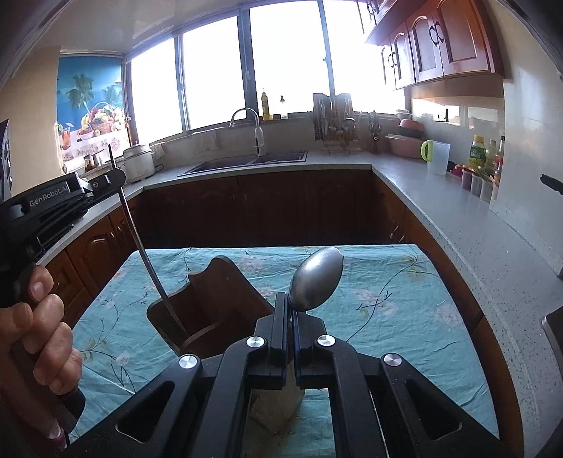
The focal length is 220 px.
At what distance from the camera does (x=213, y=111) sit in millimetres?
1674

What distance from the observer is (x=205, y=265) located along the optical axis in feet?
1.543

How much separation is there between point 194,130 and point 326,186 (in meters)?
1.390

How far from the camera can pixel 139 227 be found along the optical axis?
1230 millimetres

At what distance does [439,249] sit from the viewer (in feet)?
1.323

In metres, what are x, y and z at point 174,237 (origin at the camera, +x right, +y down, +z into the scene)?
(-0.753, 0.054, 1.404)

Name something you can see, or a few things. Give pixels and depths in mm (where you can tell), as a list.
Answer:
- wooden utensil holder (214,310): 197 mm
- sink (253,162)
- dish rack (335,123): 1265 mm
- white cup (437,157): 809 mm
- teal flowered cloth (387,303): 317 mm
- metal spoon (317,279): 98 mm

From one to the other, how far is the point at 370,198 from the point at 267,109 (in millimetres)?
1007

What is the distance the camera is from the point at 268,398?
0.413 ft

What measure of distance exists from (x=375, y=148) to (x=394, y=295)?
1.243 m

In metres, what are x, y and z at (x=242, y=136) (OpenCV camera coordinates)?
(-0.303, -0.713, 1.551)

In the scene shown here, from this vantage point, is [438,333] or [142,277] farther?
[142,277]

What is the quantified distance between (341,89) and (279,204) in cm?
113.6

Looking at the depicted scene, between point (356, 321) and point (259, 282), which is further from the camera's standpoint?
point (259, 282)

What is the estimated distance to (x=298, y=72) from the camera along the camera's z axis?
143.3cm

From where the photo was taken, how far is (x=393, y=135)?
1.234 m

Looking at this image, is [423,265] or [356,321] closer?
[356,321]

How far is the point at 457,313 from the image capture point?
262 mm
